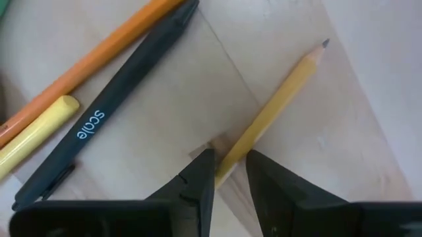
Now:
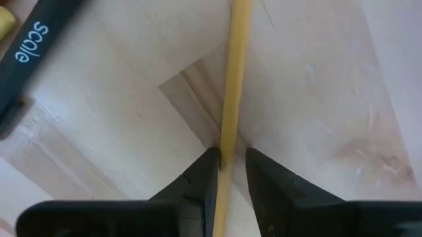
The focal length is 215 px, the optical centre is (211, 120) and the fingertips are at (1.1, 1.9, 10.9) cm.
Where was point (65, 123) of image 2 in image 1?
[105, 181]
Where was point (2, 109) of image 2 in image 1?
[59, 173]
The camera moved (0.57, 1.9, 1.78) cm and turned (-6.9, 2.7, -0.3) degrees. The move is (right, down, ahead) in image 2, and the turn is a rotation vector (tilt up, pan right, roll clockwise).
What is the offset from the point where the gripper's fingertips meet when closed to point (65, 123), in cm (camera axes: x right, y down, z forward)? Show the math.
In image 1: (105, 181)
Lens distortion: small
With the camera's turn undone = (105, 181) rotated by (6.9, -2.7, 0.3) degrees = (95, 154)
Parallax in y = 154 - 123 = 31 px
Pixels from centre = 154 - 120 = 34 px
Depth = (focal length × move down - pixels from centre × move ahead) / parallax = (215 × 1.9 - 34 × 1.78) / 31 = (408.5 - 60.52) / 31 = 347.98 / 31 = 11.2 cm
Right of the camera = (x - centre x) × depth / focal length = (65 - 211) × 11.2 / 215 = -7.6 cm
Down from the camera = (y - centre y) × depth / focal length = (123 - 120) × 11.2 / 215 = 0.2 cm
Offset = (right, down, depth) - fingertips = (-7.6, 0.2, 11.2) - (1.1, 1.9, 10.9) = (-8.7, -1.7, 0.3) cm
Would closing now pinch that exact spot? no
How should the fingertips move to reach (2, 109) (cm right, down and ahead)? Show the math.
In image 1: (59, 173)
Lens distortion: small
With the camera's turn undone = (59, 173) rotated by (6.9, -2.7, 0.3) degrees = (47, 147)
Parallax in x = 47 - 2 = 45 px
Pixels from centre = 47 - 211 = -164 px
Depth = (focal length × move right - pixels from centre × move ahead) / parallax = (215 × 0.57 - (-164) × 1.78) / 45 = (122.55 - (-291.92)) / 45 = 414.47 / 45 = 9.2 cm
Right of the camera = (x - centre x) × depth / focal length = (2 - 211) × 9.2 / 215 = -8.9 cm
Down from the camera = (y - centre y) × depth / focal length = (109 - 120) × 9.2 / 215 = -0.5 cm
Offset = (right, down, depth) - fingertips = (-8.9, -0.5, 9.2) - (1.1, 1.9, 10.9) = (-10.0, -2.4, -1.7) cm
Would closing now pinch that exact spot? no
